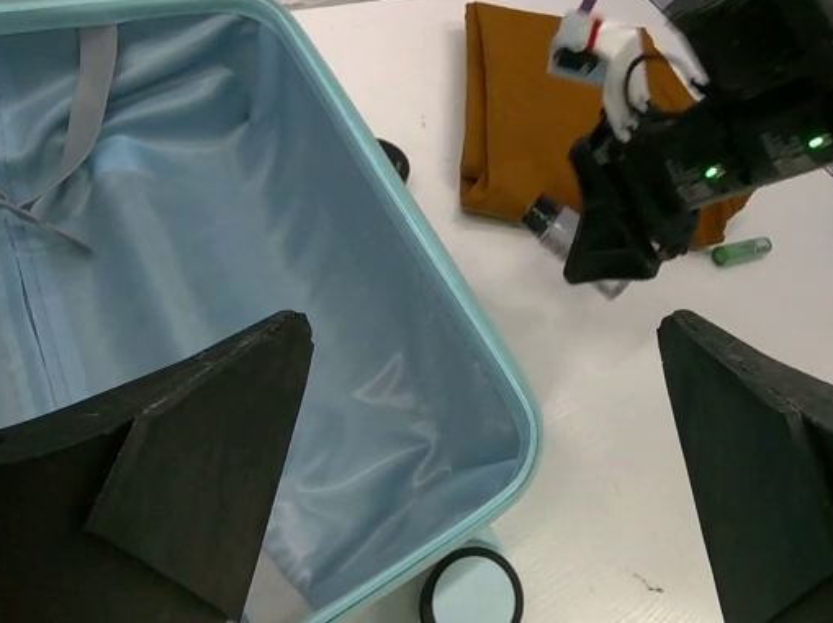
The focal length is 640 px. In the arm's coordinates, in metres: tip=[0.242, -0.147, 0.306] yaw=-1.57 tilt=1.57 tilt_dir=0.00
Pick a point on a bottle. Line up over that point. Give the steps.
Bottle: at (549, 221)
Where the gripper would land: (358, 569)
Offset right in the image: about 0.097 m
Offset up in the image: about 0.218 m
Image right, in the arm's axes = (cos(yaw), sin(yaw)) = (cos(-1.57), sin(-1.57)) = (0.001, -1.000)
Image up, in the arm's axes = (-sin(yaw), cos(yaw)) = (1.000, 0.001)
Move = offset right * image right + offset up * image up = 0.097 * (0.001, -1.000) + 0.218 * (1.000, 0.001) = (0.218, -0.097) m
Target = tip + move = (0.242, -0.147) + (0.218, -0.097) = (0.460, -0.244) m
Length of the move = sqrt(0.218^2 + (-0.097)^2) = 0.239 m
Lined up before the move (within 0.02 m)? 0.239 >= 0.02, so no
